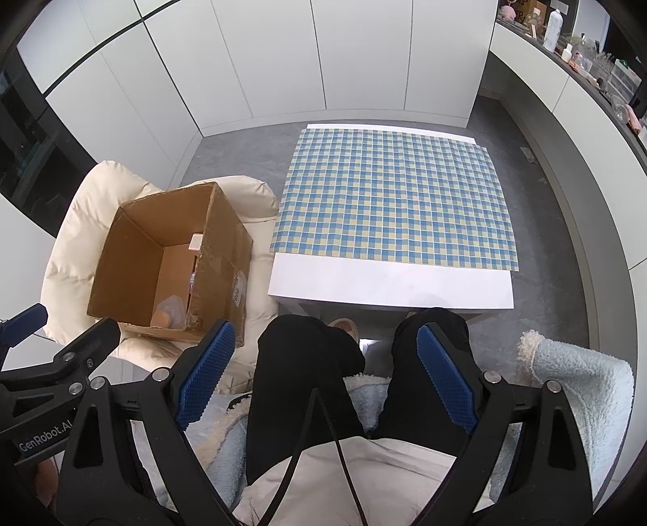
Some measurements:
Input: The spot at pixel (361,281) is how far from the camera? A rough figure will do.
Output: 50cm
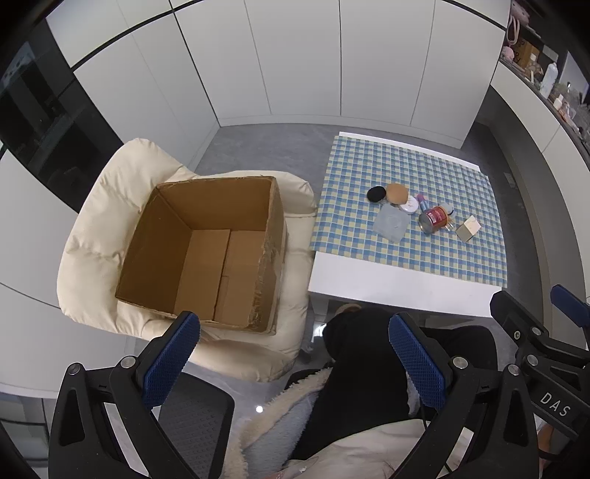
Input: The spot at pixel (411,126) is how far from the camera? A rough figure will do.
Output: 118cm
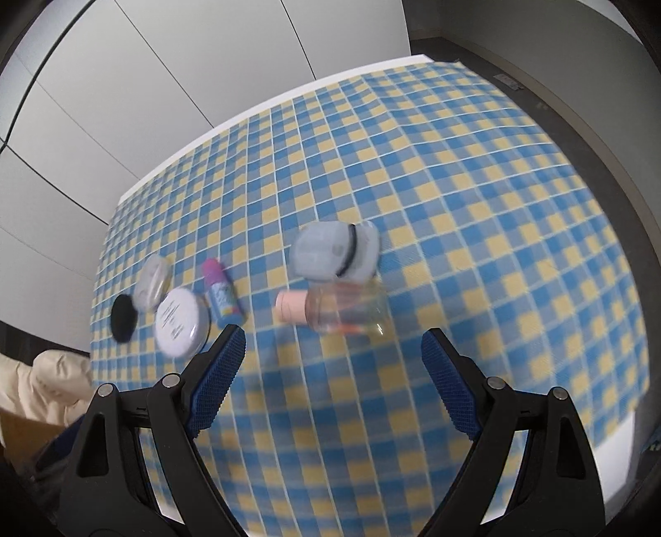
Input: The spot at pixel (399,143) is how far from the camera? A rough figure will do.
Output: 19cm
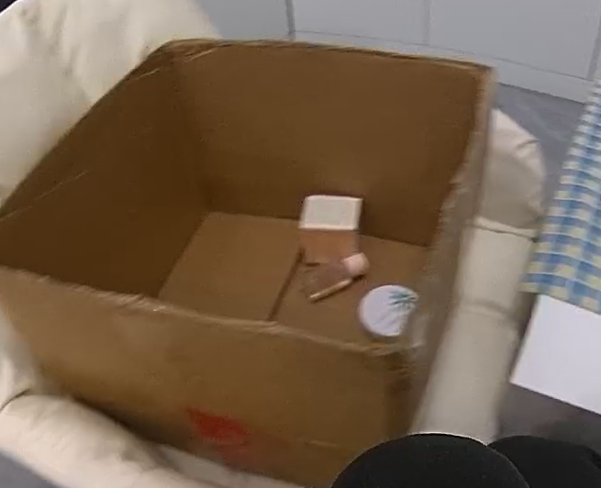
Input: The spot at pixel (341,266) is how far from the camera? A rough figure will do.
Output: 54cm
